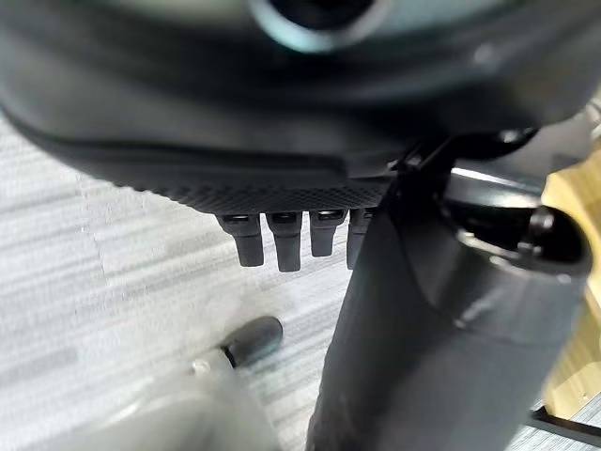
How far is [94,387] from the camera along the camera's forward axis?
0.475m

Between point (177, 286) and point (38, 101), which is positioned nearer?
point (38, 101)

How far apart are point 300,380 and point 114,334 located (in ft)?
1.106

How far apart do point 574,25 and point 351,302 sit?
6.1 centimetres

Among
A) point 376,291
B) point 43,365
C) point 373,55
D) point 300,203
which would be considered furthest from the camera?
point 43,365

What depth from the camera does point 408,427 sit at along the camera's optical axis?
61 millimetres

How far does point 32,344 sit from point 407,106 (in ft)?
2.164

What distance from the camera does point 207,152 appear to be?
0.185 ft

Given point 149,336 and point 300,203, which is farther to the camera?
point 149,336

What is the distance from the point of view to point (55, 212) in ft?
1.611

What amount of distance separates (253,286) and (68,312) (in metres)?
0.304

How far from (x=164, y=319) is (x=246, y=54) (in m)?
0.558

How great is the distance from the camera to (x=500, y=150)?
0.052m

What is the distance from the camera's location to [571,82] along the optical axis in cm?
4.3

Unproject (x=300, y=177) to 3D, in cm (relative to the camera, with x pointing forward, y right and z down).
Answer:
(6.7, -0.3, -1.4)

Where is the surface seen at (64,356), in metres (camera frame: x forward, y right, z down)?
(0.472, -0.410, 0.196)

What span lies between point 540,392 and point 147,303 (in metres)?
0.569

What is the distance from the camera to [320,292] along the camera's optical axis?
1.900 feet

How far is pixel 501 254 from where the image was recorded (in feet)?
0.153

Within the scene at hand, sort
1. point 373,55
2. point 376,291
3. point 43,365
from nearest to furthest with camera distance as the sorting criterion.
1. point 373,55
2. point 376,291
3. point 43,365

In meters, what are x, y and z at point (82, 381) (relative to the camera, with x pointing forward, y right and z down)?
(0.473, -0.382, 0.236)

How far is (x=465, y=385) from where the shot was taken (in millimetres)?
53

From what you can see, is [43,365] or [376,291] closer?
[376,291]
